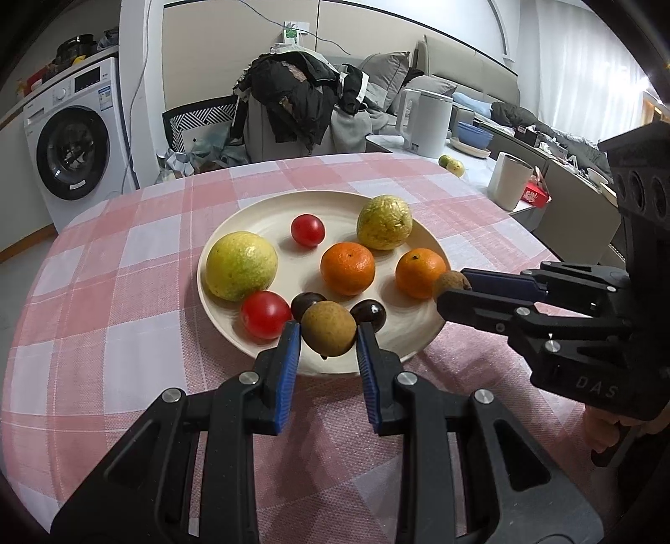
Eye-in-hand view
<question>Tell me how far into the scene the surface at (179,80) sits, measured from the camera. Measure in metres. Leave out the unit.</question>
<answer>1.127</answer>
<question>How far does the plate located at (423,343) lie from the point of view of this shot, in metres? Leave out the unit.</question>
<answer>0.141</answer>
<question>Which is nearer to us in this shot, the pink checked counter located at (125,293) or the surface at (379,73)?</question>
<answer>pink checked counter located at (125,293)</answer>
